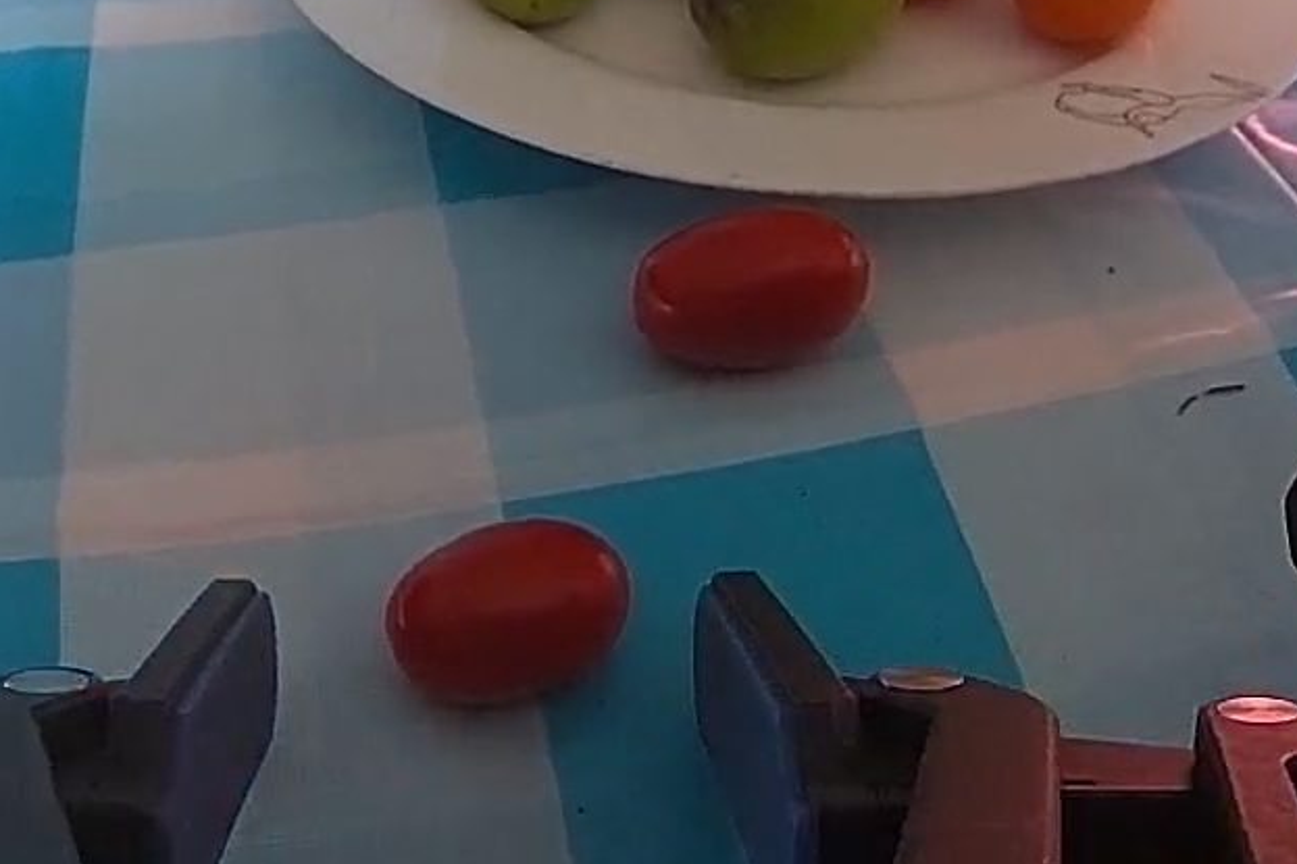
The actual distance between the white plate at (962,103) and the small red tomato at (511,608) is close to 12 cm.
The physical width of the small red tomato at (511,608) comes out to 3 cm.
